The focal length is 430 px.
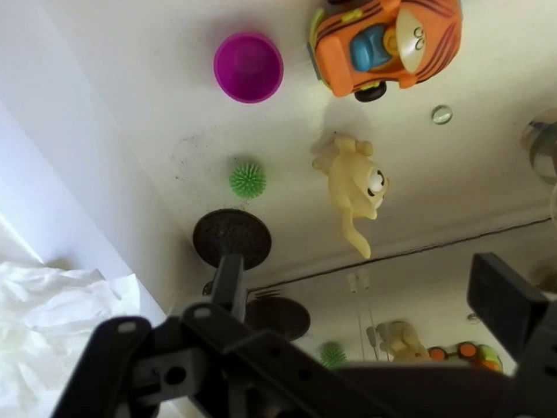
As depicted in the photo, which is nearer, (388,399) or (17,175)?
(388,399)

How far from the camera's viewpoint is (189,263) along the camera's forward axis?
47.9 centimetres

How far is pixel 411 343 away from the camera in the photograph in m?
0.539

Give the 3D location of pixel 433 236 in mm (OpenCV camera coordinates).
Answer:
(177, 32, 486)

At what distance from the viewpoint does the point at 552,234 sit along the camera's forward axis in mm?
479

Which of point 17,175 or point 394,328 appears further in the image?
point 394,328

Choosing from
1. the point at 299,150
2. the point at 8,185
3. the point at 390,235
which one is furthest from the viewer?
the point at 390,235

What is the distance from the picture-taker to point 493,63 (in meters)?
0.369

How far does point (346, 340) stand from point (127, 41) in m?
0.466

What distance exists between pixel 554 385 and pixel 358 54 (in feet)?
0.872

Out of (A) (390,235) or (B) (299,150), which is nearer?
(B) (299,150)

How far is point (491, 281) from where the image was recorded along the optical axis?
14.4 cm

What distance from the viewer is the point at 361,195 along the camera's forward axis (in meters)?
0.336

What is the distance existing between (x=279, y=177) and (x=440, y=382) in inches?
14.21

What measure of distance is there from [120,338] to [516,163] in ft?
1.421

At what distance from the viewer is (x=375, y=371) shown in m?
0.095

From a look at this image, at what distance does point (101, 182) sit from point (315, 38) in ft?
0.701

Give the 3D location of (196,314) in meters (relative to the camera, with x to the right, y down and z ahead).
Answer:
(-0.022, 0.028, 0.113)

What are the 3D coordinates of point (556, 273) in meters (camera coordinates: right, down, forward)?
(0.324, 0.075, 0.495)

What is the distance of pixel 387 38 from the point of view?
0.297m

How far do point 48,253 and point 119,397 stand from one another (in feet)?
0.796

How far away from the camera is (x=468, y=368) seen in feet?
0.315

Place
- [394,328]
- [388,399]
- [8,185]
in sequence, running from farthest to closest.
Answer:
1. [394,328]
2. [8,185]
3. [388,399]
